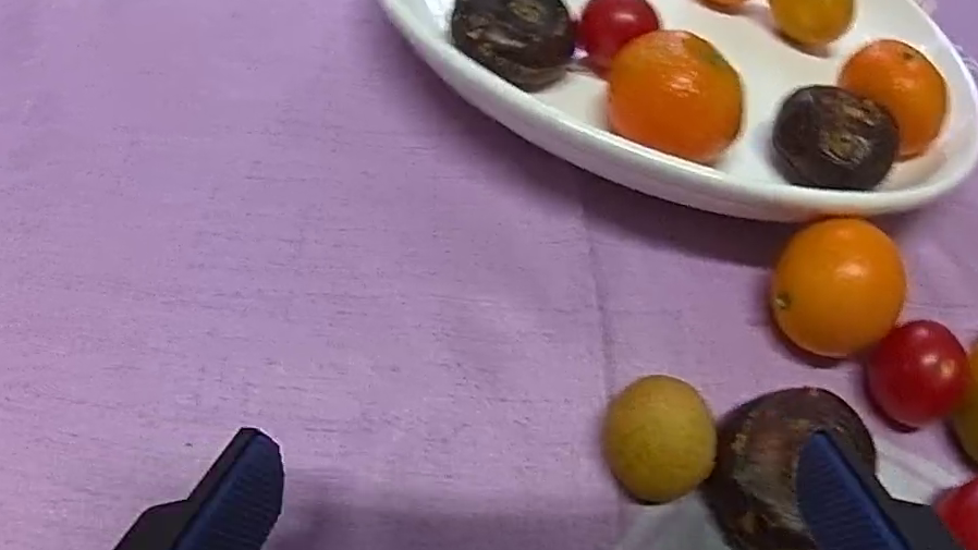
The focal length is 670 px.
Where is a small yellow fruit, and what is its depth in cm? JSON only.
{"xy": [659, 430], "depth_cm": 13.7}
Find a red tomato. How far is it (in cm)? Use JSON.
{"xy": [919, 371], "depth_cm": 15.5}
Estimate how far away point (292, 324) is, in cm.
15.6
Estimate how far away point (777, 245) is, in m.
0.201
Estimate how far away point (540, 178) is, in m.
0.201
